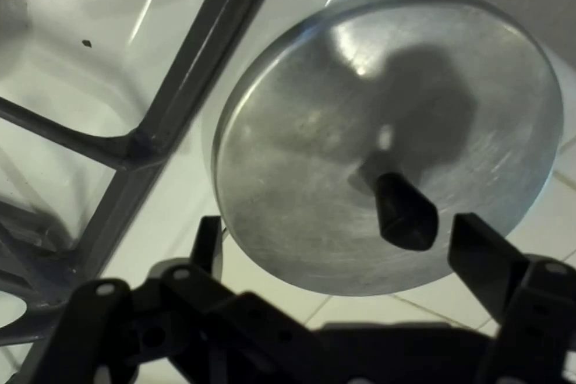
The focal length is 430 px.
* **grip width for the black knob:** 2.2 centimetres
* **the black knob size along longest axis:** 3.3 centimetres
